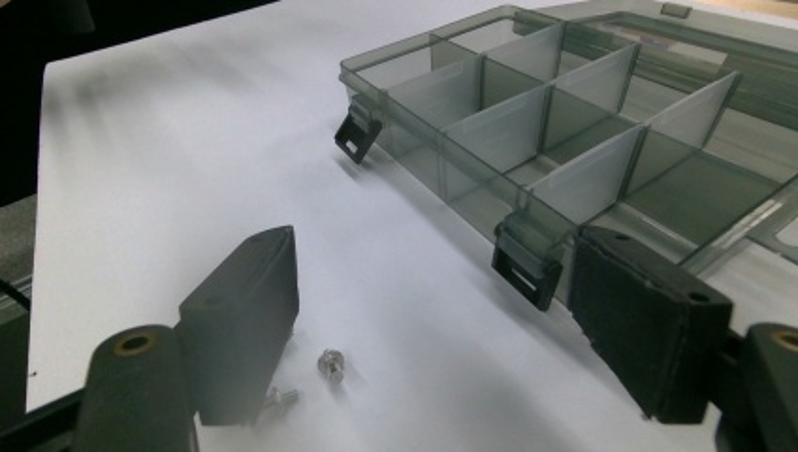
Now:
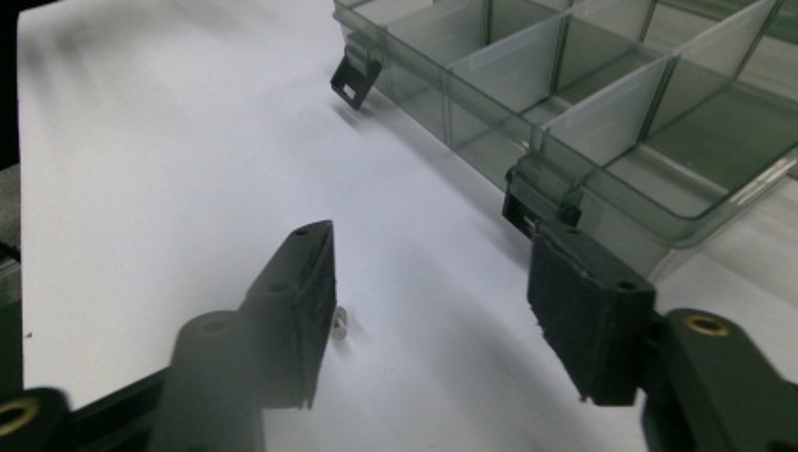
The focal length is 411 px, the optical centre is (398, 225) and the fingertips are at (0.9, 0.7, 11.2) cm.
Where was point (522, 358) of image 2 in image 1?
[526, 402]
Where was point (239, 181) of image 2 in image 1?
[244, 228]
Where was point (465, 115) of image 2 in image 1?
[457, 173]
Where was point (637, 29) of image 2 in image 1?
[614, 98]
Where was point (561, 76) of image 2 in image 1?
[547, 137]
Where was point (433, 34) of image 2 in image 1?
[430, 97]
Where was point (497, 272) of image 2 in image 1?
[488, 320]
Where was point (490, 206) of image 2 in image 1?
[481, 257]
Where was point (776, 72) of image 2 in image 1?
[742, 139]
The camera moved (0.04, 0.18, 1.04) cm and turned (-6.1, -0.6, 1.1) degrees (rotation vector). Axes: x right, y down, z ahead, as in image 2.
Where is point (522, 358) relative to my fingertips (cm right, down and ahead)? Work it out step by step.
Match in image 1: (526, 402)
Lens distortion: small
Without the rotation = (526, 402) rotated by (6.1, 0.6, -1.1) degrees = (529, 350)
Parallax in y = 350 − 358 = -8 px, too small to triangulate
Estimated depth ≈ 12.3 cm
Right of the camera = (x − centre x) × depth ÷ focal length = (522 − 398) × 12.3 ÷ 411 = 3.7 cm
Down from the camera = (y − centre y) × depth ÷ focal length = (358 − 225) × 12.3 ÷ 411 = 4.0 cm
Offset = (right, down, depth) − fingertips = (3.7, 4.0, 12.3) − (0.9, 0.7, 11.2) = (2.8, 3.3, 1.1) cm
Between the fingers? no
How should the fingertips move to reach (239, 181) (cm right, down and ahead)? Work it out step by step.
Match in image 1: (244, 228)
Lens distortion: small, but the shift is too small to rely on once the turn is undone
Estimated depth ≈ 19.1 cm
Right of the camera = (x − centre x) × depth ÷ focal length = (239 − 398) × 19.1 ÷ 411 = -7.4 cm
Down from the camera = (y − centre y) × depth ÷ focal length = (181 − 225) × 19.1 ÷ 411 = -2.0 cm
Offset = (right, down, depth) − fingertips = (-7.4, -2.0, 19.1) − (0.9, 0.7, 11.2) = (-8.3, -2.7, 7.9) cm
Between the fingers? no
